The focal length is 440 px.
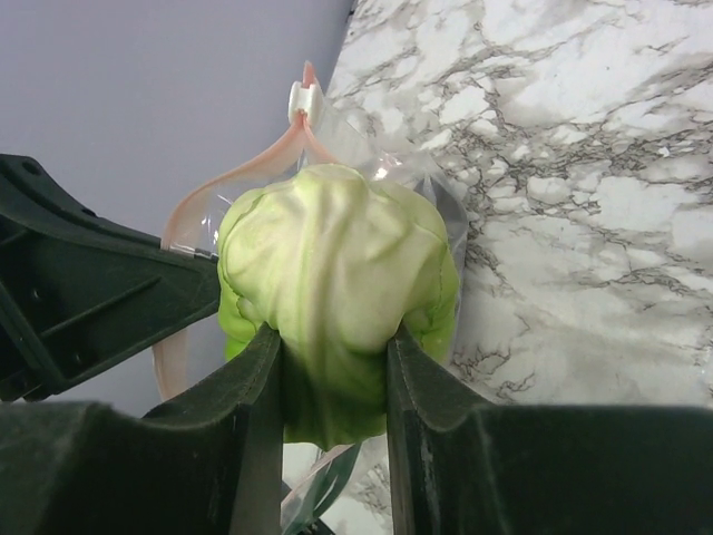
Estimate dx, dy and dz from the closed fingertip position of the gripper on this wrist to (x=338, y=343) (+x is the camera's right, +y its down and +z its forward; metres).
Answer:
(0.000, 0.000, -0.032)

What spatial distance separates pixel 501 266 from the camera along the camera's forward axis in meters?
0.376

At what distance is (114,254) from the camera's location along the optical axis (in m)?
0.178

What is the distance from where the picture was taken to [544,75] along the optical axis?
0.395 meters

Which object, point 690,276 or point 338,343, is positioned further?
point 690,276

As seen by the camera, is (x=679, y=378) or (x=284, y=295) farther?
(x=679, y=378)

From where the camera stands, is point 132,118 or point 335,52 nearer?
point 132,118

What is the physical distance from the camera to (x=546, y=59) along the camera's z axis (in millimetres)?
397

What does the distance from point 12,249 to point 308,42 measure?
0.621 m

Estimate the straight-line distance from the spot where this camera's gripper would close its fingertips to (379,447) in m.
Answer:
0.308

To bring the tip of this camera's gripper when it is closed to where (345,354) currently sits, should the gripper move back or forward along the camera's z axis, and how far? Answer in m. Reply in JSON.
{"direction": "back", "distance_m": 0.031}

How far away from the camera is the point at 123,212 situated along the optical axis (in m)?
0.557

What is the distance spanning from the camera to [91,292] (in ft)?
0.589

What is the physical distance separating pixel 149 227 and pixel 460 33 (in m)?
0.454

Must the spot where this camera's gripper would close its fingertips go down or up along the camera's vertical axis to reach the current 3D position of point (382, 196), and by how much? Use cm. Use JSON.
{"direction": "up", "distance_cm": 4.1}

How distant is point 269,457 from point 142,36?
608 mm

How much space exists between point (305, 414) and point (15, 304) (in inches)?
4.94

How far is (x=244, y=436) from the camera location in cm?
7.5

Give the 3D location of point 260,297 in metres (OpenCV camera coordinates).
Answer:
(-0.028, 0.008, 0.122)

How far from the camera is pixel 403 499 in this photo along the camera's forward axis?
8.8cm

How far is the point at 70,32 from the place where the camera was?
0.494m

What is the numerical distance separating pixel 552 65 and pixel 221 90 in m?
0.432

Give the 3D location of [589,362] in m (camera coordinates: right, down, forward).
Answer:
(0.163, 0.066, 0.307)

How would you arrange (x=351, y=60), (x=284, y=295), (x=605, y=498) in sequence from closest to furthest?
(x=605, y=498) < (x=284, y=295) < (x=351, y=60)

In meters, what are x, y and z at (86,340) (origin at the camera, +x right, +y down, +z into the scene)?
(-0.114, 0.029, 0.181)

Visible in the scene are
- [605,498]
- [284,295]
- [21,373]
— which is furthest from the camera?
[21,373]

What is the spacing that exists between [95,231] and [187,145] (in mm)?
451
